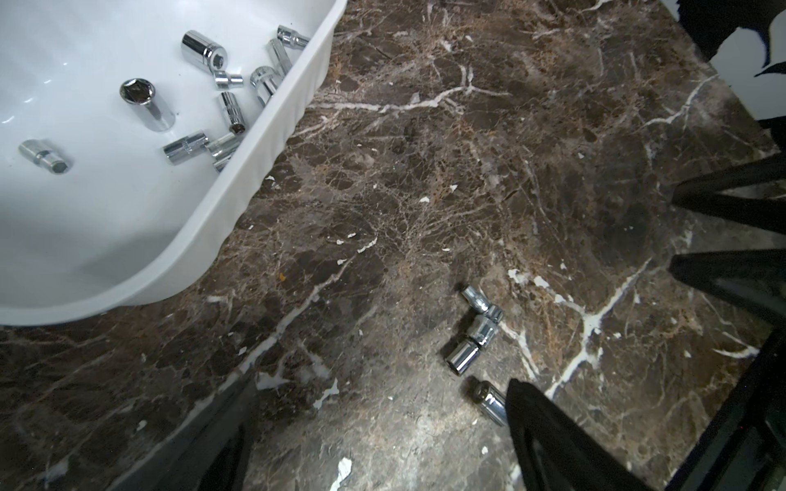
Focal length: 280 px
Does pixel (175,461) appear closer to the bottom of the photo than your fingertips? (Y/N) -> Y.
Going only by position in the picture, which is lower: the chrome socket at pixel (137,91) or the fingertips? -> The fingertips.
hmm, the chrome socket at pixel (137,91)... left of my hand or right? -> Left.
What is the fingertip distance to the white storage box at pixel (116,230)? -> Approximately 0.179 metres.
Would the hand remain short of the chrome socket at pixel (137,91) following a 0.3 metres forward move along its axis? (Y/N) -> N.
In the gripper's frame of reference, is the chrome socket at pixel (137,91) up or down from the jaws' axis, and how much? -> Up by 0.087 metres.
